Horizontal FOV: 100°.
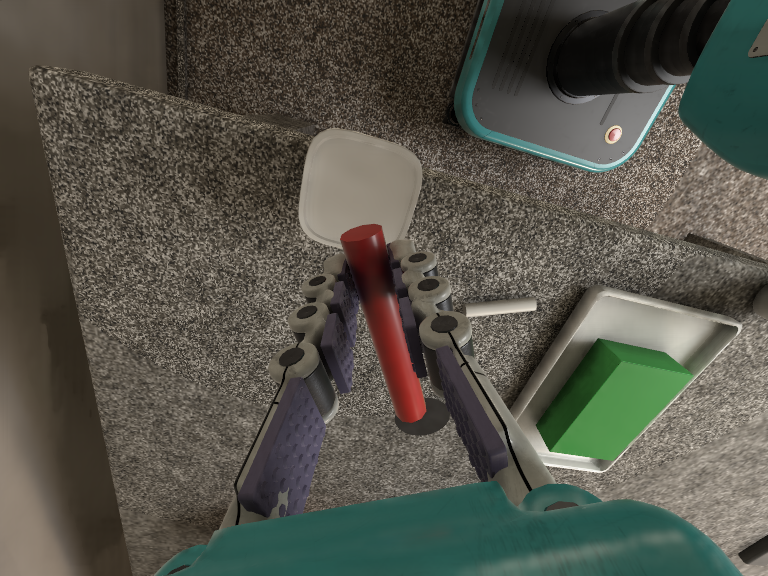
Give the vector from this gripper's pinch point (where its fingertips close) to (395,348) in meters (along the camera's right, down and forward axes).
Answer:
(0.011, 0.033, 0.018)

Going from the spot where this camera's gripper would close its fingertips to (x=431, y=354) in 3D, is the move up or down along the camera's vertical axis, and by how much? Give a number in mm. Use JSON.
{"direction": "down", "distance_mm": 20}

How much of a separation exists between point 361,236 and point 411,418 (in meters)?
0.116

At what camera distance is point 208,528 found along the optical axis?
0.738m

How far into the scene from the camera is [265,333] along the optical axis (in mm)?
486

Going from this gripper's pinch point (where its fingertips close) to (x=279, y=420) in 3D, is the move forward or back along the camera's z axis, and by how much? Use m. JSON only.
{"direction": "back", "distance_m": 0.072}

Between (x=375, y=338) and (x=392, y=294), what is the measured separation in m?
0.027

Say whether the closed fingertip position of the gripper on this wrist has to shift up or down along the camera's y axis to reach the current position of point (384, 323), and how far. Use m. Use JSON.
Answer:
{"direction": "down", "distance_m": 0.019}

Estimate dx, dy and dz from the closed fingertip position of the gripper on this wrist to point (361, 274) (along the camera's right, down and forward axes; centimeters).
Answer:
(-0.5, -0.5, -0.3)

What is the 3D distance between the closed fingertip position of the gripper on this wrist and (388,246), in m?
0.021

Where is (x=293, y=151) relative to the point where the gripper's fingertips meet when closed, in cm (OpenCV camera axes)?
(-9.8, -15.3, 21.8)

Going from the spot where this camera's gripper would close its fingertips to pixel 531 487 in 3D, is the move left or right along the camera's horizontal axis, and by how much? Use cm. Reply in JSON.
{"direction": "right", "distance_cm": 3.1}

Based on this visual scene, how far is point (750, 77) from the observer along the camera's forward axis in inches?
14.45

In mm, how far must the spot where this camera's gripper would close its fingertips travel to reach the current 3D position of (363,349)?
373

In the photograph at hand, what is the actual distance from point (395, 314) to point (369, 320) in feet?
0.044

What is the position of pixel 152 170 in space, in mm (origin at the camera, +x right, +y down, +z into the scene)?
(-265, -134, 370)

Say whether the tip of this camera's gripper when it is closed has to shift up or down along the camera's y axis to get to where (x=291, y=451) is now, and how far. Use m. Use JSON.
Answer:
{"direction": "down", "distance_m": 0.041}

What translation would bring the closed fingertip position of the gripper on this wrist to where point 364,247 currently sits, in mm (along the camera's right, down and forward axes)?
(-4, -16, -10)

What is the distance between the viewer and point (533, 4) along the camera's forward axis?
768mm

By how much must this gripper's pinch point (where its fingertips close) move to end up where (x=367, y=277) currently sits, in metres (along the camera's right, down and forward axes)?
(-0.003, -0.003, -0.003)
